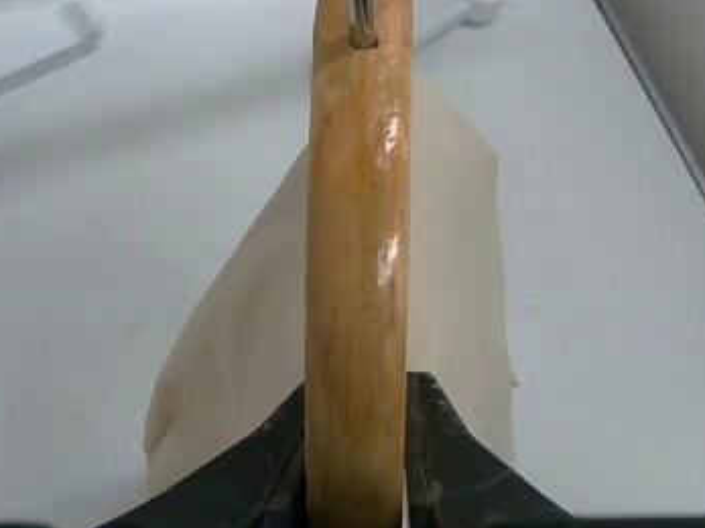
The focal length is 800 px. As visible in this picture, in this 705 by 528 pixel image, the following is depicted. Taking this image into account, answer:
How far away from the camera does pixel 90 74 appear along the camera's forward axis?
609mm

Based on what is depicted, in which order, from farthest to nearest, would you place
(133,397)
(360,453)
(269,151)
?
(269,151)
(133,397)
(360,453)

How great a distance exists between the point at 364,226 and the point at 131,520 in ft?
0.139

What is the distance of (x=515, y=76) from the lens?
720 mm

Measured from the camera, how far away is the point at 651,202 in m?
0.702

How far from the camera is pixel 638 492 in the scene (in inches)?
22.89

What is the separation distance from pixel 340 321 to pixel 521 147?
0.618m

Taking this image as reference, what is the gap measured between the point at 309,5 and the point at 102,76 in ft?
0.615

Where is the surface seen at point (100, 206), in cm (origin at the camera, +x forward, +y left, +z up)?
(56.8, 17.4, 4.0)

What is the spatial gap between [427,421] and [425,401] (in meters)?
0.011

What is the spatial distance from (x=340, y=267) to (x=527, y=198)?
0.591 metres

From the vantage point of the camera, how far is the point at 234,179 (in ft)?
1.978

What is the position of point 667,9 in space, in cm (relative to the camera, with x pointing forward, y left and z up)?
(77.6, -31.3, 25.3)

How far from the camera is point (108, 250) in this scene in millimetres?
556

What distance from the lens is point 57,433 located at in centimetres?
50.1

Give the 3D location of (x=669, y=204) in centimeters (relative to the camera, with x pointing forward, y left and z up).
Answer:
(70.7, -28.9, 5.5)

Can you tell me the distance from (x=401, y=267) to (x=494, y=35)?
2.228ft

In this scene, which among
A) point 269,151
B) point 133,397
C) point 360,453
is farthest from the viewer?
point 269,151

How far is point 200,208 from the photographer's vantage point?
58.6 cm

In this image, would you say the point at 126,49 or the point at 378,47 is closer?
the point at 378,47

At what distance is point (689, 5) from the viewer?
2.459 ft

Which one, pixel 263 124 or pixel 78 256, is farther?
pixel 263 124
